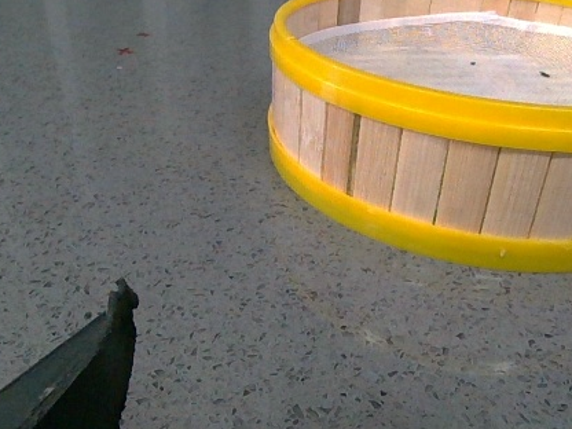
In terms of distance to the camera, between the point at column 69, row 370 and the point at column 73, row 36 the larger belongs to the point at column 73, row 36.
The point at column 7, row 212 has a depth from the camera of 0.242 m.
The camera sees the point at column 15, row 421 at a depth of 0.070 m.
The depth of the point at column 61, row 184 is 0.263 m.
